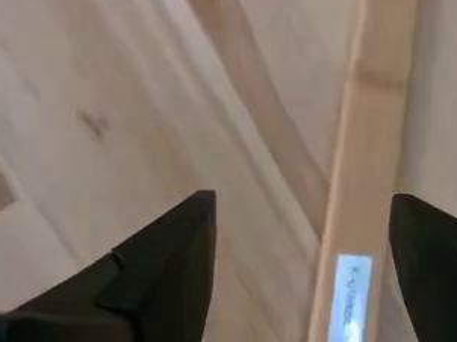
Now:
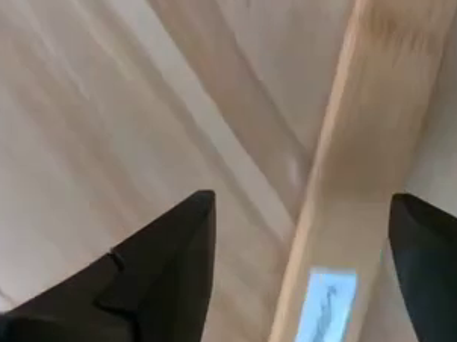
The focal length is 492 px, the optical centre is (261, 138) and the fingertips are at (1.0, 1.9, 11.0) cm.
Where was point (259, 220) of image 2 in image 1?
[287, 218]
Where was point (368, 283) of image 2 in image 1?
[380, 268]
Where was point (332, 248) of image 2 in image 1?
[351, 234]
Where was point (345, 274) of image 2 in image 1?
[363, 257]
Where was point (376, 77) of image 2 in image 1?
[364, 115]
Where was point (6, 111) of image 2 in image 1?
[115, 128]
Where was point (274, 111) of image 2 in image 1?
[300, 140]
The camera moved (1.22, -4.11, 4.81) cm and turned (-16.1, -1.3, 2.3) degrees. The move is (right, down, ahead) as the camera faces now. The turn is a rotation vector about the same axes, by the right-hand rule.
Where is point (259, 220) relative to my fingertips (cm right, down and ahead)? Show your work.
Same point in image 1: (287, 218)
Lens distortion: small
With the camera's turn undone = (287, 218) rotated by (16.1, 1.3, -2.3) degrees = (298, 77)
Shift in y = 77 - 220 = -143 px
Pixels from centre = 77 - 138 = -61 px
Depth = (focal length × move down - pixels from centre × move ahead) / shift = (492 × (-4.11) - (-61) × 4.81) / (-143) = (-2022.12 - (-293.41)) / (-143) = -1728.71 / (-143) = 12.1 cm
Right of the camera = (x - centre x) × depth / focal length = (259 - 261) × 12.1 / 492 = 0.0 cm
Down from the camera = (y - centre y) × depth / focal length = (220 - 138) × 12.1 / 492 = 2.0 cm
Offset = (right, down, depth) - fingertips = (0.0, 2.0, 12.1) - (1.0, 1.9, 11.0) = (-1.0, 0.1, 1.1) cm
Would closing now pinch that exact spot? maybe
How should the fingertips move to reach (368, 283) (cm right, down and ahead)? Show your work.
Same point in image 1: (380, 268)
Lens distortion: small
With the camera's turn undone = (380, 268) rotated by (16.1, 1.3, -2.3) degrees = (390, 122)
Shift in y = 122 - 283 = -161 px
Pixels from centre = 122 - 138 = -16 px
Depth = (focal length × move down - pixels from centre × move ahead) / shift = (492 × (-4.11) - (-16) × 4.81) / (-161) = (-2022.12 - (-76.96)) / (-161) = -1945.16 / (-161) = 12.1 cm
Right of the camera = (x - centre x) × depth / focal length = (368 - 261) × 12.1 / 492 = 2.6 cm
Down from the camera = (y - centre y) × depth / focal length = (283 - 138) × 12.1 / 492 = 3.6 cm
Offset = (right, down, depth) - fingertips = (2.6, 3.6, 12.1) - (1.0, 1.9, 11.0) = (1.6, 1.7, 1.1) cm
Would closing now pinch that exact spot? no
